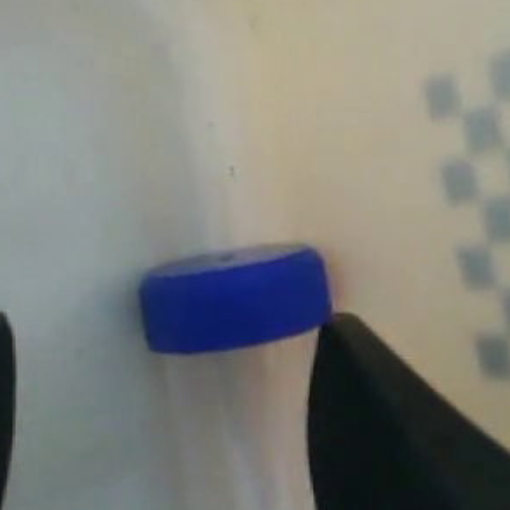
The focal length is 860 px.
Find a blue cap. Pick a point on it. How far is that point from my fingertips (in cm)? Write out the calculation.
Where the fingertips would meet: pixel (171, 374), depth ≈ 12.0 cm
Blue cap: pixel (256, 295), depth ≈ 14.2 cm
Forward = object depth - fingertip depth = 14.2 - 12.0 = 2.2 cm
Right of the fingertips ≈ 1.4 cm
Down from the fingertips ≈ -0.7 cm
Total distance = √(forward² + right² + down²) = √(2.2² + 1.4² + (-0.7)²) = 2.7 cm
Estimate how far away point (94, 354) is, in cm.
15.5
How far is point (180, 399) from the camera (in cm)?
15.8
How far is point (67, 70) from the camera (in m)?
0.163
